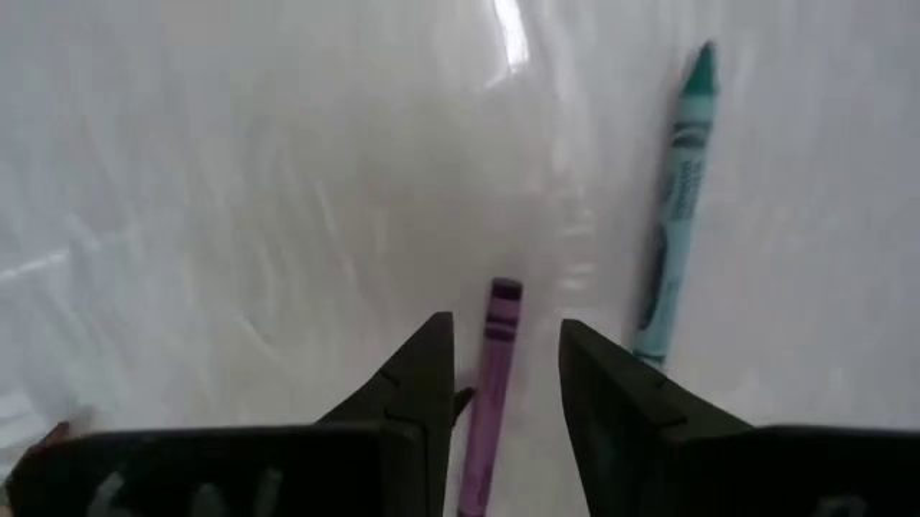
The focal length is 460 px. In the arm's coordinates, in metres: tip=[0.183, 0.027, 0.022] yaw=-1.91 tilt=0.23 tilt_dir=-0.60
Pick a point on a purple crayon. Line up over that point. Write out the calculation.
Purple crayon: at (489, 379)
Where the gripper would land: (504, 324)
Gap right in the image: about -0.003 m
Gap up in the image: about -0.016 m
Image right, in the arm's axes = (cos(yaw), sin(yaw)) = (cos(-1.91), sin(-1.91)) = (-0.333, -0.943)
Image up, in the arm's axes = (-sin(yaw), cos(yaw)) = (0.943, -0.333)
Move = gap right * image right + gap up * image up = -0.003 * (-0.333, -0.943) + (-0.016) * (0.943, -0.333) = (-0.014, 0.008) m
Goal = tip + move = (0.183, 0.027) + (-0.014, 0.008) = (0.169, 0.035) m
Length of the move = sqrt((-0.014)^2 + 0.008^2) = 0.016 m
Already lined up (within 0.02 m)? 0.016 < 0.02, so yes
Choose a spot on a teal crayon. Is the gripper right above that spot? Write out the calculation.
Teal crayon: at (674, 216)
Where the gripper would land: (504, 324)
Gap right in the image: about 0.045 m
Gap up in the image: about 0.029 m
Image right, in the arm's axes = (cos(yaw), sin(yaw)) = (cos(-1.91), sin(-1.91)) = (-0.333, -0.943)
Image up, in the arm's axes = (-sin(yaw), cos(yaw)) = (0.943, -0.333)
Move = gap right * image right + gap up * image up = 0.045 * (-0.333, -0.943) + 0.029 * (0.943, -0.333) = (0.012, -0.052) m
Goal = tip + move = (0.183, 0.027) + (0.012, -0.052) = (0.195, -0.025) m
Length of the move = sqrt(0.012^2 + (-0.052)^2) = 0.053 m
Lined up (within 0.02 m)? 0.053 >= 0.02, so no
